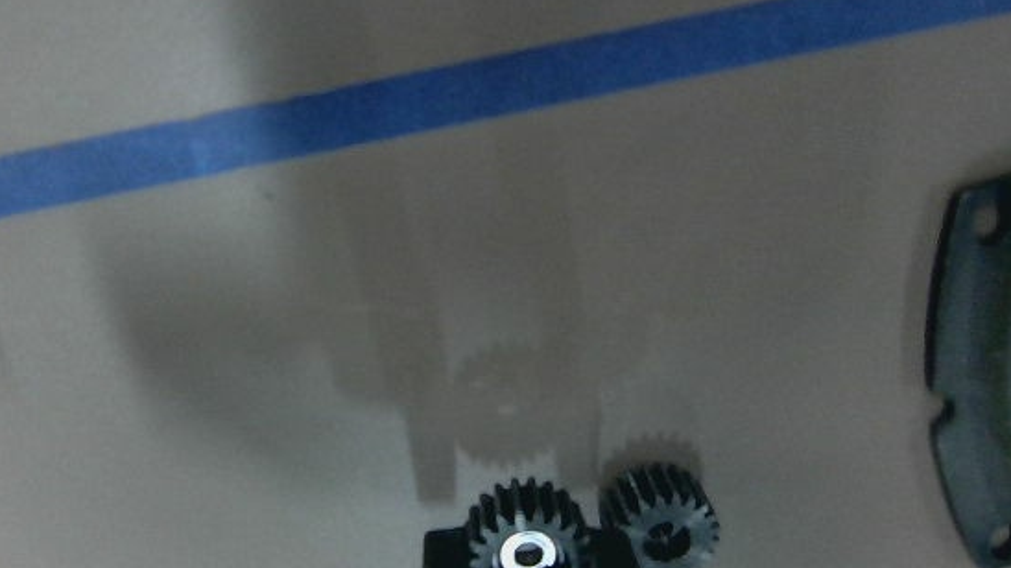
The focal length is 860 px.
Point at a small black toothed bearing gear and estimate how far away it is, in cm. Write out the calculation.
Location: (524, 530)
Endpoints: (471, 546), (583, 546)
Apparent size = 583 - 471 = 112 px
Actual size: about 1.9 cm
Depth = focal length * actual size / apparent size = 860 * 1.9 / 112 = 14.6 cm
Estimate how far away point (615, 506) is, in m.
0.17
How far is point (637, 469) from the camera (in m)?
0.17
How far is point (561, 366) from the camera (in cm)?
16.1
